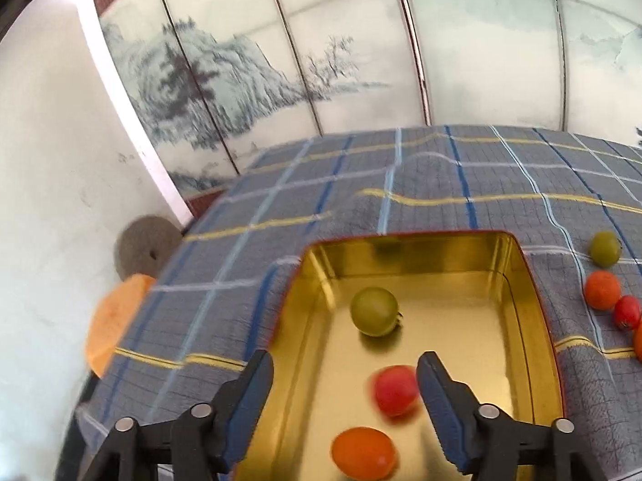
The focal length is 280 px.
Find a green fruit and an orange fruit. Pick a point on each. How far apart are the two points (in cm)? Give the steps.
Green fruit: pixel (374, 311), depth ≈ 19.9 cm
Orange fruit: pixel (364, 453), depth ≈ 13.3 cm
Offset in the image plane ≈ 7.4 cm
Depth offset = 19.9 - 13.3 = 6.6 cm
Straight-line distance = sqrt(offset in the image plane^2 + depth offset^2) = sqrt(7.4^2 + 6.6^2) = 9.9 cm
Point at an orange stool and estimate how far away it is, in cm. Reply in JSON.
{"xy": [115, 320], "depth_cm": 60.2}
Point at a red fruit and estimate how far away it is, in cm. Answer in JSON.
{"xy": [396, 390], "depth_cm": 16.4}
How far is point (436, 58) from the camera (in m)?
0.602
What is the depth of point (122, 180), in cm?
112.0
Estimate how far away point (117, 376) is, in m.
0.250
